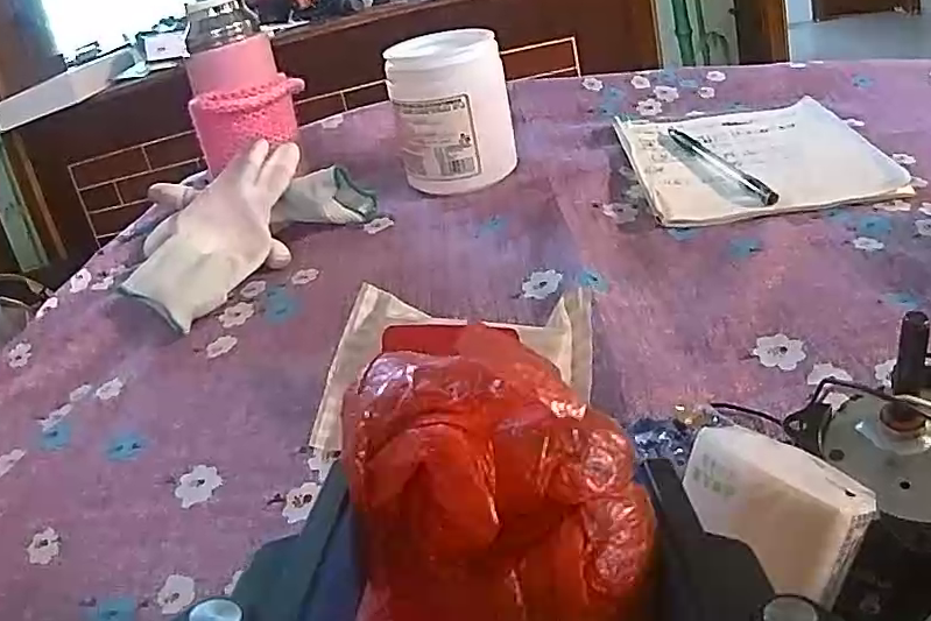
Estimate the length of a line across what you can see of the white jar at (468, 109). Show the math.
True size ≈ 8.4 cm
Edge pixels: (394, 122), (509, 103)
Apparent size = √((509 - 394)² + (122 - 103)²) = 117 px
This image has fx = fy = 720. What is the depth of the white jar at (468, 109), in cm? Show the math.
Depth = focal length × true size / apparent size = 720 × 8.4 / 117 = 51.7 cm
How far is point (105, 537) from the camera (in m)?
0.254
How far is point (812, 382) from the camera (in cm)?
26.8
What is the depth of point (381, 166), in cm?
58.3
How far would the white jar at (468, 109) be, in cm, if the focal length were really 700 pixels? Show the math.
Depth = focal length × true size / apparent size = 700 × 8.4 / 117 = 50.3 cm
